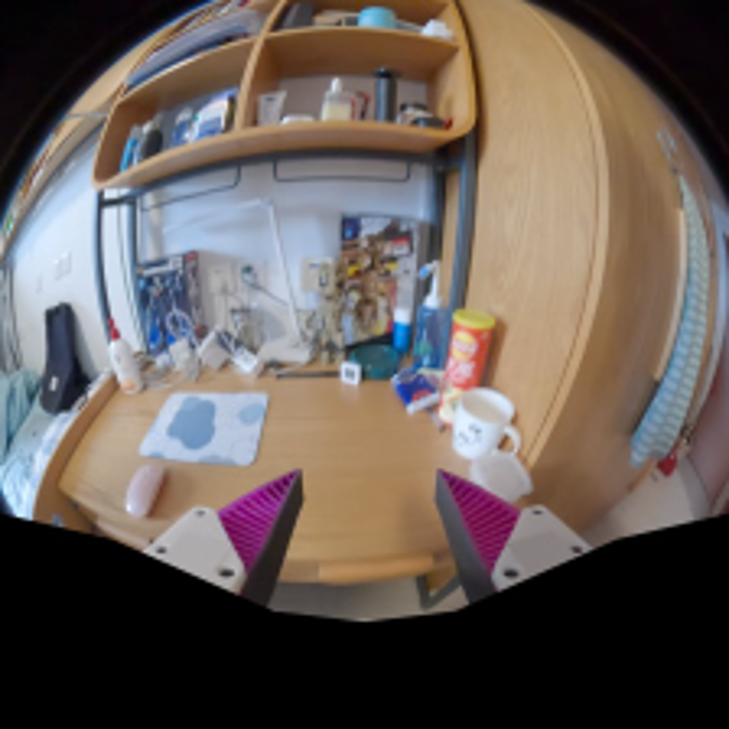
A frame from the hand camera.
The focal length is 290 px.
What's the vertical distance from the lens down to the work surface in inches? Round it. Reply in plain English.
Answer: The lens's height over the work surface is 14in.
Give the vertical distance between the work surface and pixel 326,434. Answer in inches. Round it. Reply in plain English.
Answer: Relative to the work surface, the height of pixel 326,434 is 0in.
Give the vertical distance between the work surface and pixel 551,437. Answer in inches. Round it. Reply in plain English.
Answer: Measured up from the work surface, pixel 551,437 is at 3in.
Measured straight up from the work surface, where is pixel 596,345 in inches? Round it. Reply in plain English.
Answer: Measured up from the work surface, pixel 596,345 is at 10in.
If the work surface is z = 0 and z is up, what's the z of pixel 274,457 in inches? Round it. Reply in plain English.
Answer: Pixel 274,457 is 0in above the work surface.
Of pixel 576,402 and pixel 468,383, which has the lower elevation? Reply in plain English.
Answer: Of pixel 576,402 and pixel 468,383, pixel 468,383 is lower.
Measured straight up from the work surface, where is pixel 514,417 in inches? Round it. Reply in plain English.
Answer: Relative to the work surface, the height of pixel 514,417 is 2in.
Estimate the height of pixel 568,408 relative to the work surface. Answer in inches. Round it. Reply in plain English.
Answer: Pixel 568,408 is 5in above the work surface.
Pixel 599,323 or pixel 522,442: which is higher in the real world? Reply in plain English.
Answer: Of pixel 599,323 and pixel 522,442, pixel 599,323 is higher.
